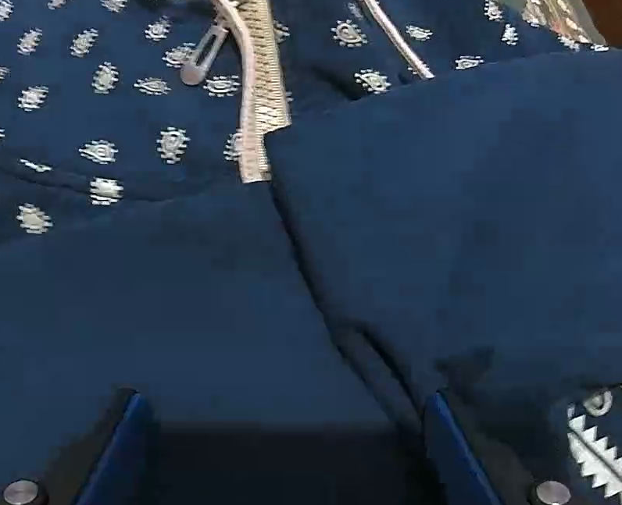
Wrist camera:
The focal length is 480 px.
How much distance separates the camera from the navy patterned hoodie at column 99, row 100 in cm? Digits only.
15.3
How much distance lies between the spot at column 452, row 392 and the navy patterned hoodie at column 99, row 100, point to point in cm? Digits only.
14.7
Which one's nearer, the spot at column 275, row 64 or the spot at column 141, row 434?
spot at column 141, row 434
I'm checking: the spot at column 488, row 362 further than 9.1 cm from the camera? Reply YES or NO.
YES
